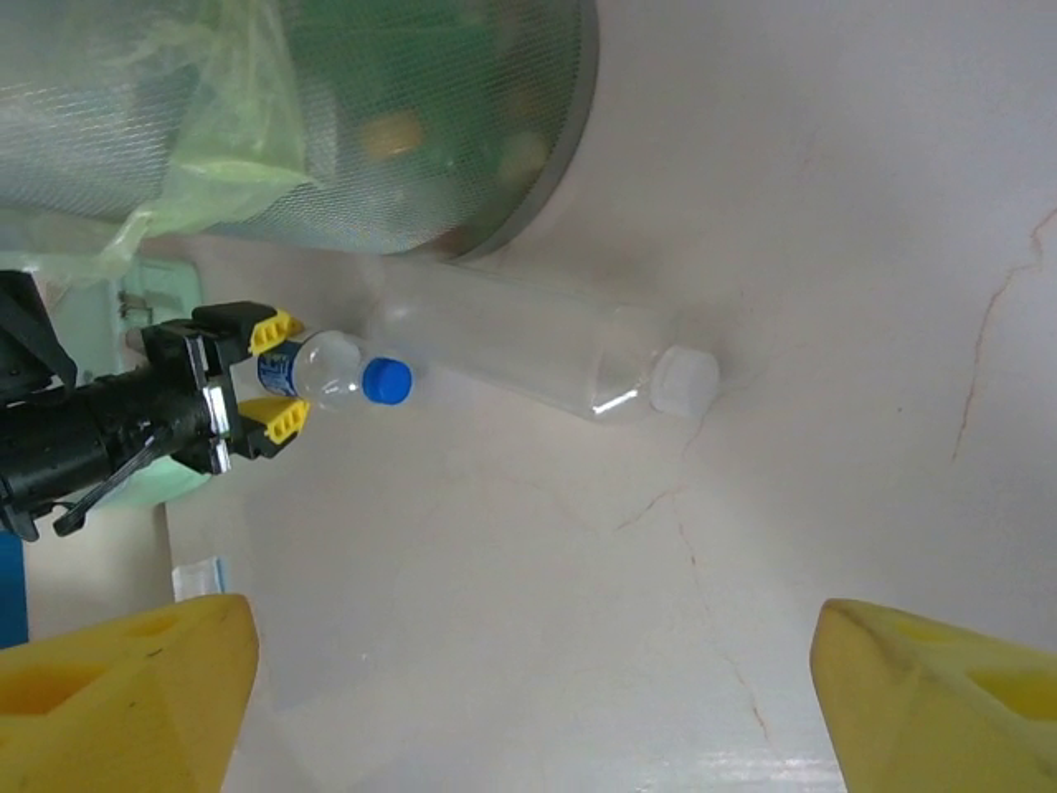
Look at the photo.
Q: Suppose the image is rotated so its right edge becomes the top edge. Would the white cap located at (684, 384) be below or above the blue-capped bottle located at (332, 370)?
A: above
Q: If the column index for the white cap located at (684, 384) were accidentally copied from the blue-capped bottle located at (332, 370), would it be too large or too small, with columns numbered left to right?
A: too small
